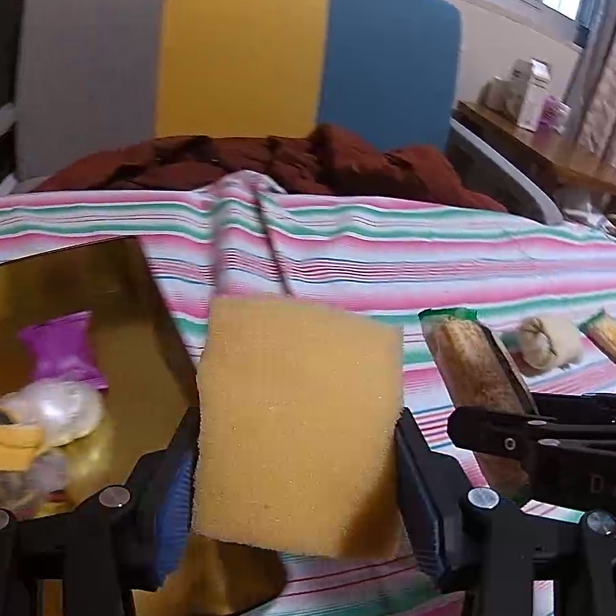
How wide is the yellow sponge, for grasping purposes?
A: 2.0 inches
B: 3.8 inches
A
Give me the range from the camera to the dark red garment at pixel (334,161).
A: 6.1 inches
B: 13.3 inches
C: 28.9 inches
C
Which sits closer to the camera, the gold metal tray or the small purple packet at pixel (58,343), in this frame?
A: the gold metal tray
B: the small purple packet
A
